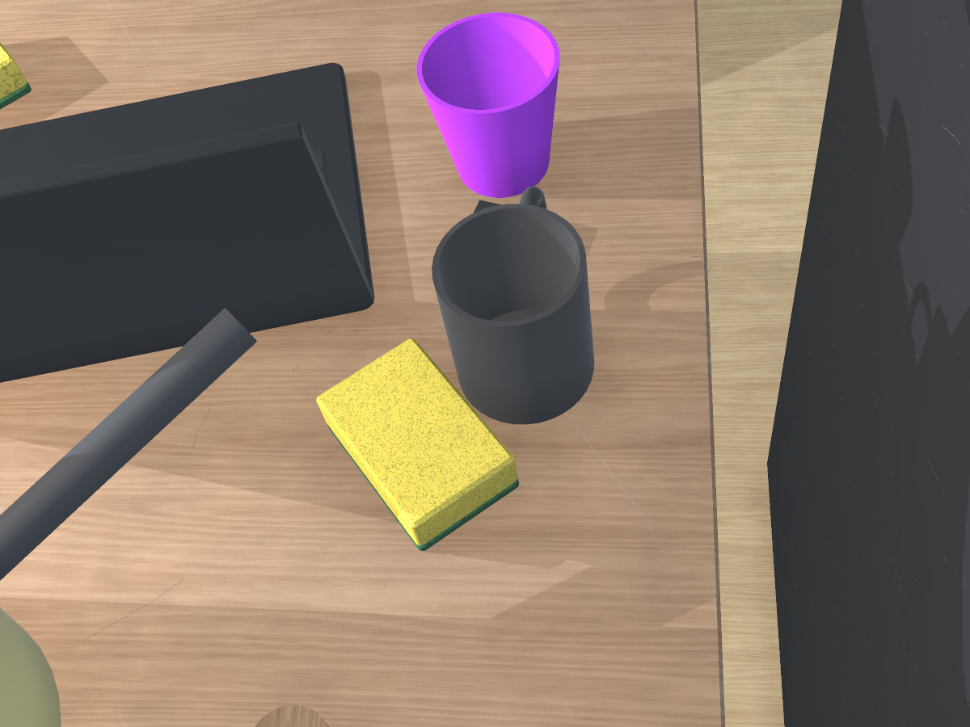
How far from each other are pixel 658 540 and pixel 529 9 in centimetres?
40.9

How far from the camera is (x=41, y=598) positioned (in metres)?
0.62

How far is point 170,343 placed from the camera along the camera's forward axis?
2.266ft

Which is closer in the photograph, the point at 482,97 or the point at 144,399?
the point at 144,399

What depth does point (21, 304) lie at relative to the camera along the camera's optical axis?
2.009 feet

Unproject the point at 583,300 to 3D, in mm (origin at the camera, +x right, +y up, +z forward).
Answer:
(49, 31, 588)

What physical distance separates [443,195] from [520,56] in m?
0.10

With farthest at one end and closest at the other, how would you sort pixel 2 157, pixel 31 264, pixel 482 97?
pixel 2 157, pixel 482 97, pixel 31 264

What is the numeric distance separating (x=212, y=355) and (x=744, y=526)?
113.0 cm

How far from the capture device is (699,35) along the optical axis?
2.06 m

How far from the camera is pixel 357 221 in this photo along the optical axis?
2.362 ft

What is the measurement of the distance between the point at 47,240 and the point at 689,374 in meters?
0.34

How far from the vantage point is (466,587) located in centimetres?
59.4

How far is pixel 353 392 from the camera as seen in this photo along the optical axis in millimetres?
629

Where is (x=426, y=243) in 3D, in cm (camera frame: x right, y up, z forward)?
(-3.6, 7.3, 72.0)

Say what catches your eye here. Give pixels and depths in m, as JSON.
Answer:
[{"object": "mug", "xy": [516, 284], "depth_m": 0.659}, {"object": "laptop", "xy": [179, 220], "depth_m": 0.562}]

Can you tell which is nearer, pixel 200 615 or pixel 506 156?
pixel 200 615

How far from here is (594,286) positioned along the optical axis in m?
0.69
